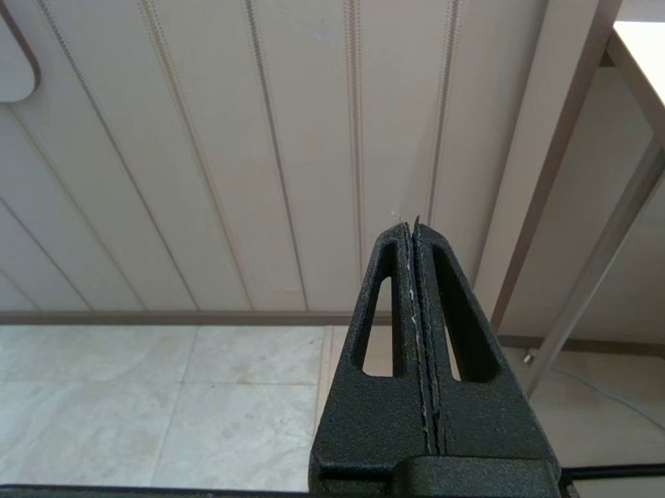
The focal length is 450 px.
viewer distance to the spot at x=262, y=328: 40.2 inches
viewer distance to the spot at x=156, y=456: 34.4 inches
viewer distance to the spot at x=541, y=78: 19.6 inches
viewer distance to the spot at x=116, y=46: 23.4 inches
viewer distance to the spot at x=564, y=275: 31.1 inches
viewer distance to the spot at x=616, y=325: 35.0 inches
